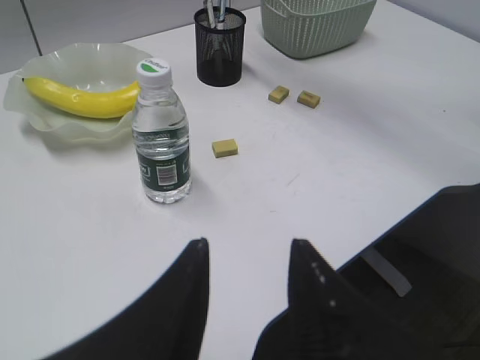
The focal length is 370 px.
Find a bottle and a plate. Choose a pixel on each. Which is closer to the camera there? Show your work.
Bottle: pixel (161, 139), depth ≈ 36.9 cm
Plate: pixel (71, 126), depth ≈ 46.1 cm
Compare the depths: 36.9 < 46.1
Answer: bottle
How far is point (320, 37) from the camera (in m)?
0.67
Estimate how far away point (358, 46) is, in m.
0.75
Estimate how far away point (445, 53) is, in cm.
74.5
